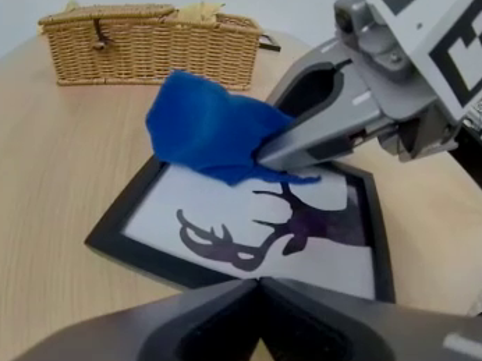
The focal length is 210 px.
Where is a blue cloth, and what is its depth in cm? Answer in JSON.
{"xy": [209, 130], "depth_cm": 13.3}
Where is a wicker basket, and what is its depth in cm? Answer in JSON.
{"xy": [98, 43], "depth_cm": 20.6}
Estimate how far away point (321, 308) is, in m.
0.070
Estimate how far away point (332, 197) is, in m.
0.179
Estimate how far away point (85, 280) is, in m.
0.101
